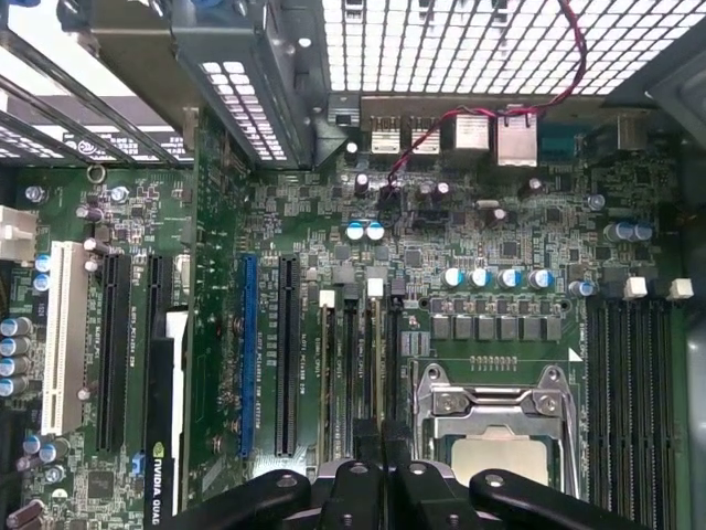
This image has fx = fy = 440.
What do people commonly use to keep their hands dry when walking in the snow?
Waterproof gloves or mittens
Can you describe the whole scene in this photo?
The photo looks into an open computer case with green circuit boards full of slots, capacitors and chips. Metal grilles let bright light through at the top, and a thin red and black cable runs down from there. Black gripper fingers reach in from the bottom edge.
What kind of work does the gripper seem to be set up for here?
Working on computer hardware
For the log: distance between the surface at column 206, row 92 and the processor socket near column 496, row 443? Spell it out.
Eighteen centimetres
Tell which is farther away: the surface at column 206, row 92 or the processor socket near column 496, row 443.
The processor socket near column 496, row 443
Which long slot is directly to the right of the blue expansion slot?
A black expansion slot
